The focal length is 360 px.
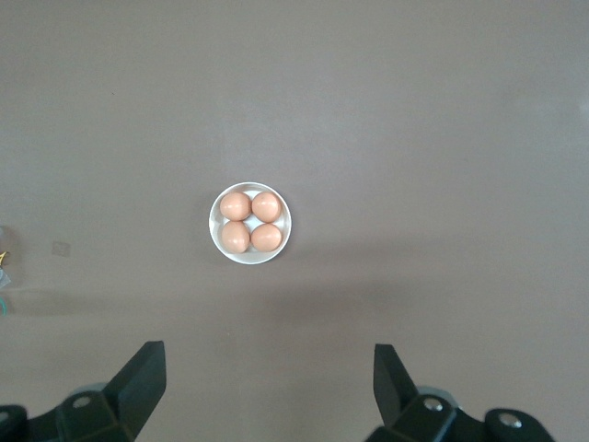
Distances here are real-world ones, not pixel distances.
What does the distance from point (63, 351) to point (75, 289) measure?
10.9cm

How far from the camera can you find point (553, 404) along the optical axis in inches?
22.79

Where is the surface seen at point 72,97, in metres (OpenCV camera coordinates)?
(-0.348, -0.194, 0.546)

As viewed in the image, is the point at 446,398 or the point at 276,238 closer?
the point at 276,238

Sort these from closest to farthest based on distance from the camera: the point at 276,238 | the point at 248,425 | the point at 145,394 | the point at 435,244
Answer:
the point at 145,394
the point at 276,238
the point at 435,244
the point at 248,425

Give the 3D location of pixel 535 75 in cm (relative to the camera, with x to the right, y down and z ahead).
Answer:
(35.6, -21.9, 52.7)

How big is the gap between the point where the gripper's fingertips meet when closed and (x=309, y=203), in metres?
0.402

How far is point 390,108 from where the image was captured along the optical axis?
0.537m

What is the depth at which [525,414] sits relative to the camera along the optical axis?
9.8cm

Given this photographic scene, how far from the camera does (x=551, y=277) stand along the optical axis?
21.98 inches

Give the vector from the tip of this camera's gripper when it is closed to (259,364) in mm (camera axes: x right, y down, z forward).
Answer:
(-50, 173, 421)

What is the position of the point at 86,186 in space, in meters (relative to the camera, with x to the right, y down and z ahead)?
(-0.334, -0.057, 0.561)

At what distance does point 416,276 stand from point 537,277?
0.632 feet

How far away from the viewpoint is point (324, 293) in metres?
0.569

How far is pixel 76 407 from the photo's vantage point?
0.103 meters

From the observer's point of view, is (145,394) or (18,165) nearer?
(145,394)

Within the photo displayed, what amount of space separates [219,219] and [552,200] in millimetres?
512

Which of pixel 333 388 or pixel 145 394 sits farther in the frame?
pixel 333 388

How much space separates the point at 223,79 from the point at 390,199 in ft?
1.032

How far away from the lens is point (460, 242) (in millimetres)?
556

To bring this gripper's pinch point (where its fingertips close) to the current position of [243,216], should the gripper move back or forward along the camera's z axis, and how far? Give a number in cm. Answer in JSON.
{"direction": "forward", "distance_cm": 35.4}

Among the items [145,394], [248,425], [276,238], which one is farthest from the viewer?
[248,425]

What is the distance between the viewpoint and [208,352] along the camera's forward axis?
0.585m

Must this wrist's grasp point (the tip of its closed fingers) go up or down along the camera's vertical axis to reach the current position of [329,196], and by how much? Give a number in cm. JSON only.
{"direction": "up", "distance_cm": 10.0}

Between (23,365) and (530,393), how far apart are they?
0.845 m

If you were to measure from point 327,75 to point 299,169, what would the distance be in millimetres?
148

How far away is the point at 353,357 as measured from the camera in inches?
22.81
